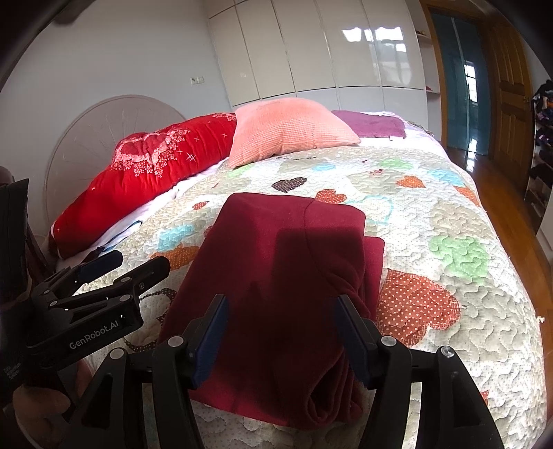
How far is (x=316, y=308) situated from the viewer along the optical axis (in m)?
0.14

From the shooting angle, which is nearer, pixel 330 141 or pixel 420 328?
pixel 420 328

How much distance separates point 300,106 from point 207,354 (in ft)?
2.38

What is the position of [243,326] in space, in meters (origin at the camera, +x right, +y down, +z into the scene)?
(-0.026, 0.061, 0.152)

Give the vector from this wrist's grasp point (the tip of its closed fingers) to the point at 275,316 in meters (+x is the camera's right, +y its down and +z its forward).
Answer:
(-0.003, 0.015, 0.022)

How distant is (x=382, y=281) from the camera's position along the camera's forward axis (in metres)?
0.21

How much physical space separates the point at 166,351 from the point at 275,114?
0.69 m

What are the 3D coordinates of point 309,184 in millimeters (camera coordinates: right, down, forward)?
(67, -129, 435)

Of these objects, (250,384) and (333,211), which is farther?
(333,211)

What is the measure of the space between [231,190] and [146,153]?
382 mm

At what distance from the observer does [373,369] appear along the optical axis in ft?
0.21

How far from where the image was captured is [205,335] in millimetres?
81

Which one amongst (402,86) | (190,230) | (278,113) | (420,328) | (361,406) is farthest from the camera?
(402,86)

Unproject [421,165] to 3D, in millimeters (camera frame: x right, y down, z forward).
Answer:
(344, -191, 400)

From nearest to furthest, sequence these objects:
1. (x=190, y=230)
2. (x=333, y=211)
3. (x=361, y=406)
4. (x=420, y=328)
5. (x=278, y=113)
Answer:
1. (x=361, y=406)
2. (x=420, y=328)
3. (x=333, y=211)
4. (x=190, y=230)
5. (x=278, y=113)

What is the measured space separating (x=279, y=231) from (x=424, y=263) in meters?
0.17

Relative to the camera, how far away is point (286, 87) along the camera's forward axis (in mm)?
1756

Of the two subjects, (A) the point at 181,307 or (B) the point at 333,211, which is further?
(B) the point at 333,211

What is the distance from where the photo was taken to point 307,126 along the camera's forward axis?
1.850 ft

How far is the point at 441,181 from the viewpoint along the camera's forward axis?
33.7cm

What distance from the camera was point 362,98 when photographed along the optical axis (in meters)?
1.53

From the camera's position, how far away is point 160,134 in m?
0.68

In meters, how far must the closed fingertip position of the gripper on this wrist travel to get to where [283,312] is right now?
0.03

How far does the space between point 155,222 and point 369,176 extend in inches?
19.97

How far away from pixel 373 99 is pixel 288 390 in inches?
86.13

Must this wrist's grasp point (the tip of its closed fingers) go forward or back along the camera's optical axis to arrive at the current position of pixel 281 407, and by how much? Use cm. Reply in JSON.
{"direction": "back", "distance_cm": 2.6}

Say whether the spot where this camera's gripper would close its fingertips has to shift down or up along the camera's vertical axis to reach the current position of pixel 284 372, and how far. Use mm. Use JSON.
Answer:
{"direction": "down", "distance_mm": 43}
